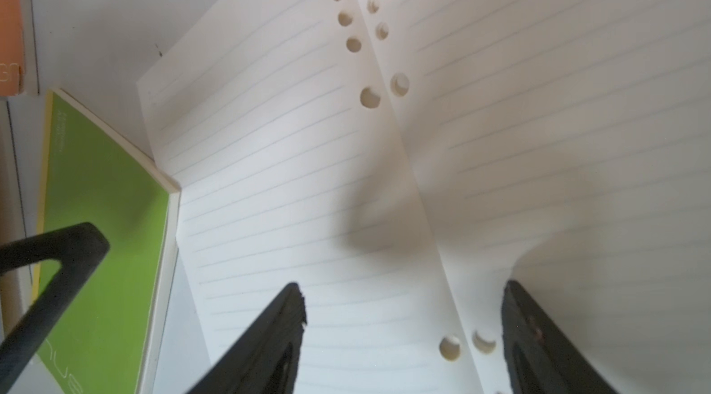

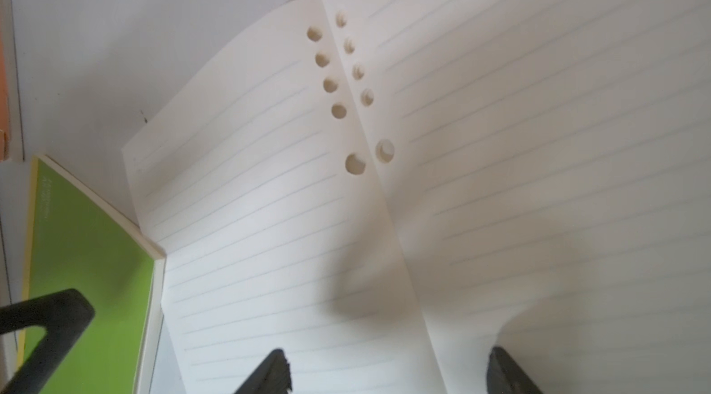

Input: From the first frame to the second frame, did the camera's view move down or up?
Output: up
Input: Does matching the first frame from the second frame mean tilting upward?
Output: no
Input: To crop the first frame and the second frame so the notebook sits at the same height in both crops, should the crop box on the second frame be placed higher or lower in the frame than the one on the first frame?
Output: lower
